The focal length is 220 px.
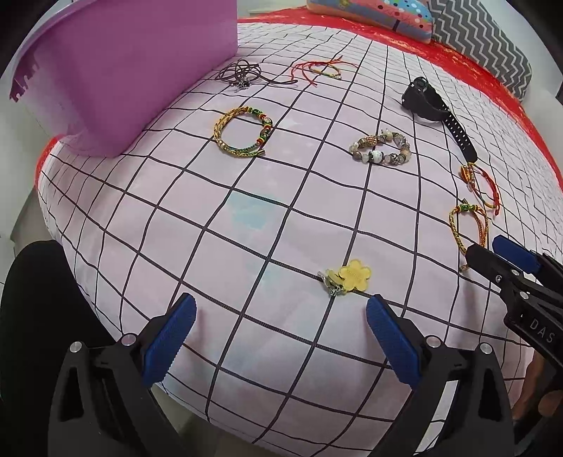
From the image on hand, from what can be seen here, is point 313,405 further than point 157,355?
Yes

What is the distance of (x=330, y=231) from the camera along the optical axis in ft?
0.469

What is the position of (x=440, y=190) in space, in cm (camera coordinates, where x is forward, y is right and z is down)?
(15.7, 14.7, -4.2)

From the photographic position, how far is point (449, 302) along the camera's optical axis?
118 millimetres

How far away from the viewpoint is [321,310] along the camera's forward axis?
0.123 m

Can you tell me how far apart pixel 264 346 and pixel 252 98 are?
23.8cm

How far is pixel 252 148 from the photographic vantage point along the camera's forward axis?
174mm

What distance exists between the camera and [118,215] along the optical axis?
0.482 ft

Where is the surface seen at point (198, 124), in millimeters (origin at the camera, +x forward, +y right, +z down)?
(185, -84, -111)

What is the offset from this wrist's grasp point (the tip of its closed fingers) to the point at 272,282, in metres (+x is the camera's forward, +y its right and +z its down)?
(0.000, -0.006, -0.006)

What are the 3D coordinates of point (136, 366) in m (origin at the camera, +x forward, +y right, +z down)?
(0.051, -0.050, 0.045)

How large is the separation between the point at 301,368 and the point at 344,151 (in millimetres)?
173

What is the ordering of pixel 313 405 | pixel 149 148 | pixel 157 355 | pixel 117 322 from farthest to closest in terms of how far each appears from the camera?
pixel 149 148 → pixel 117 322 → pixel 313 405 → pixel 157 355

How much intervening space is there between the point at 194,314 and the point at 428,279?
0.155 meters

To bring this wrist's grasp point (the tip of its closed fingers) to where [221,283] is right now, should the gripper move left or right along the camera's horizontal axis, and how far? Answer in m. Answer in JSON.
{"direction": "left", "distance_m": 0.038}

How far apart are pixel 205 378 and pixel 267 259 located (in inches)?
3.64

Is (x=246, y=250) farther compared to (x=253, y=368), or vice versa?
(x=246, y=250)

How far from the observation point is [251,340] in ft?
0.388

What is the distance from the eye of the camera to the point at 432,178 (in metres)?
0.164

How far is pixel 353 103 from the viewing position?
21.0 cm

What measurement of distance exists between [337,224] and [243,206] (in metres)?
0.067

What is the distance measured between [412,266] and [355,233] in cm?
4.8

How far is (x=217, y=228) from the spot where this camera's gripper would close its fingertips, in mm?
61

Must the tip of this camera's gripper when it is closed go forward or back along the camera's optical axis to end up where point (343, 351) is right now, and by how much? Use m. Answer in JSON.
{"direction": "back", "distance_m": 0.018}

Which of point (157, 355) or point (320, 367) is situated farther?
point (320, 367)

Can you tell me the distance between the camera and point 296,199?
0.505ft

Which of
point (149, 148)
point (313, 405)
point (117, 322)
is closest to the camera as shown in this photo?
point (313, 405)
